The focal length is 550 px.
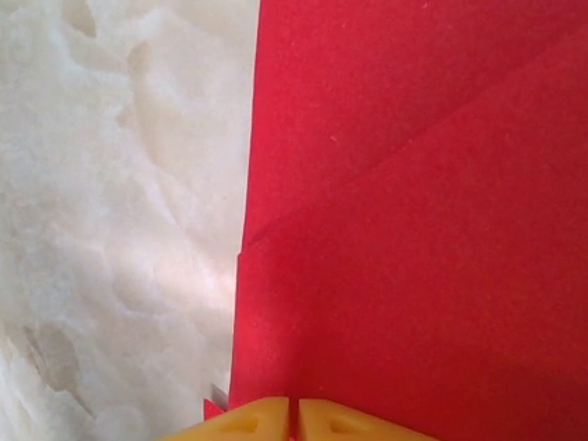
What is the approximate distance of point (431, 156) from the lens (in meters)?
0.06

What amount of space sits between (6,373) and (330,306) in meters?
0.18

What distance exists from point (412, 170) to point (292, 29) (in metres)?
0.03

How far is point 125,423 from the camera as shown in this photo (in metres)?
0.15

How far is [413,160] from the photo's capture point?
66mm

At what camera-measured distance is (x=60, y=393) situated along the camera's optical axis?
0.17 metres

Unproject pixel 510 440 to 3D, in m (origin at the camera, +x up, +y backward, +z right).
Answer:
(-0.027, -0.067, 0.027)

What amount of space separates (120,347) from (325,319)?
0.242ft

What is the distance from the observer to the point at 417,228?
2.68 inches

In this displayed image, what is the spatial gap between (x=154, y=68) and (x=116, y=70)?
0.043 feet

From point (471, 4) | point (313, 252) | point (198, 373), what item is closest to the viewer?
point (471, 4)

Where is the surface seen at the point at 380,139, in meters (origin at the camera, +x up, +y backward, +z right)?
(0.010, -0.068, 0.011)

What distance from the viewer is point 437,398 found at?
0.07 m

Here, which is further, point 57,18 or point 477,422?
point 57,18

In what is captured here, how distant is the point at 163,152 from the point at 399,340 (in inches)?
2.20

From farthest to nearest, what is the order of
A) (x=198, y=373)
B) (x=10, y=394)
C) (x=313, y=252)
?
(x=10, y=394)
(x=198, y=373)
(x=313, y=252)

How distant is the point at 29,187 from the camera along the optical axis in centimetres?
14.9

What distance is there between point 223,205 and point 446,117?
4.5cm

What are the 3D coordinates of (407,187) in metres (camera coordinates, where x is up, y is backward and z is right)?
(0.004, -0.067, 0.014)

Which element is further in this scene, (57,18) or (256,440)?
(57,18)

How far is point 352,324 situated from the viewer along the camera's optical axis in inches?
3.12

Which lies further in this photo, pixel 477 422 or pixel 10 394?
pixel 10 394

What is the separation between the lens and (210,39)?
0.281ft
